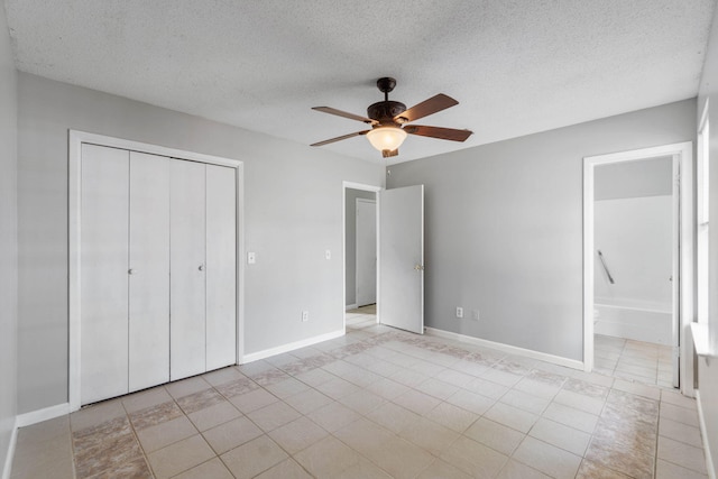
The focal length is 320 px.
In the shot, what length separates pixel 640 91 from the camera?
99.6 inches

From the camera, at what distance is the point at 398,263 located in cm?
467

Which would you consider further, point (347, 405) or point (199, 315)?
point (199, 315)

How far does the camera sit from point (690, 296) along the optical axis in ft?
8.72

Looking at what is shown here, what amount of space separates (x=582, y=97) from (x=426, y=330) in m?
3.17

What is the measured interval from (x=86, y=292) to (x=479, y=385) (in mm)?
3329

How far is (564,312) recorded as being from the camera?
3.33m

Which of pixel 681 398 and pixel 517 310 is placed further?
pixel 517 310

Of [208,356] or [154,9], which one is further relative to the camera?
[208,356]

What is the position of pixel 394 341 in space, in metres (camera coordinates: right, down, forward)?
(0.45, 1.29, 4.10)

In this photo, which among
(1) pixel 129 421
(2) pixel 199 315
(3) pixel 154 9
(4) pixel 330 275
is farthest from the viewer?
(4) pixel 330 275

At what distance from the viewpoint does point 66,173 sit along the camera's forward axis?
7.93 ft

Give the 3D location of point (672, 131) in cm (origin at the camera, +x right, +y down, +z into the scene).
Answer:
(267, -92, 276)

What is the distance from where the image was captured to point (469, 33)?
1812 mm

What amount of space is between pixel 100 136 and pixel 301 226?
2.01 metres

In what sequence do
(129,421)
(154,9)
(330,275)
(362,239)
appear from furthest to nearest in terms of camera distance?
(362,239), (330,275), (129,421), (154,9)

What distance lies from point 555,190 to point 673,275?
47.6 inches

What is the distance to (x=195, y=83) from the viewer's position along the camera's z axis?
2434mm

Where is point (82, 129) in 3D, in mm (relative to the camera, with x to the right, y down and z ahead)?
(-2128, -846, 2492)

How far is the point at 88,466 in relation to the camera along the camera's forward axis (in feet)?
6.09

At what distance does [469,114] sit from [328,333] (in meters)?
3.00

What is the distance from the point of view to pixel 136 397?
2.67 metres

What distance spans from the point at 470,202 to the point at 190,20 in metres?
3.35
